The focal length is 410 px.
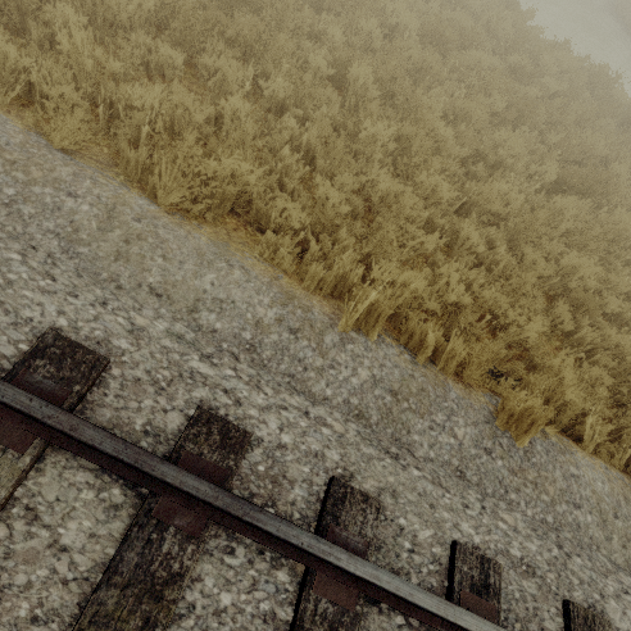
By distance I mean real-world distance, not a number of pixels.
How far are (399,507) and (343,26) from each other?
8175 millimetres

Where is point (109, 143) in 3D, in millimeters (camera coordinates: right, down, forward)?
(-2132, -1765, 4212)

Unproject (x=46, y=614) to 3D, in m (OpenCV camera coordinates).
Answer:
(-1.23, 1.37, 1.68)

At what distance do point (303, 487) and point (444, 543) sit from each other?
1.09 m

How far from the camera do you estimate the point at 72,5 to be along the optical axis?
15.3 feet

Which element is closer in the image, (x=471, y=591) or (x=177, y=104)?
(x=471, y=591)

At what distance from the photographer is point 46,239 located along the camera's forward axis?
281cm

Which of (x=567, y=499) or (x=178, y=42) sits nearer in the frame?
(x=567, y=499)

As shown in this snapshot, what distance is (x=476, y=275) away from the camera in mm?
5303

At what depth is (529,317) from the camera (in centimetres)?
558

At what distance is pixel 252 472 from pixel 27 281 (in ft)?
6.06

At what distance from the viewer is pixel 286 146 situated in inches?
193

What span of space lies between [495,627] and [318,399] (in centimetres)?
176

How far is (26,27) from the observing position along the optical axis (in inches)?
178

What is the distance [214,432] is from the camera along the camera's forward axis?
2.42 meters

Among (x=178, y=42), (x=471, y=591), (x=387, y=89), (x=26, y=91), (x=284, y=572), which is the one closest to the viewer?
(x=284, y=572)

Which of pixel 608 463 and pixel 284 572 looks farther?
pixel 608 463

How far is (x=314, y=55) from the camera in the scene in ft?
21.8

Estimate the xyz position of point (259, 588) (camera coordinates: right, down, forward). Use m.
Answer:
(-0.31, 1.51, 2.14)

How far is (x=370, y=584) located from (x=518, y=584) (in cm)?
136

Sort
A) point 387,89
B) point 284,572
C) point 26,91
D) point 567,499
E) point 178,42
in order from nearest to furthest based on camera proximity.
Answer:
point 284,572 < point 567,499 < point 26,91 < point 178,42 < point 387,89

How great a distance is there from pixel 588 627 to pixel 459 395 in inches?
73.0

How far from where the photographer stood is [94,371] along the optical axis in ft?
7.51
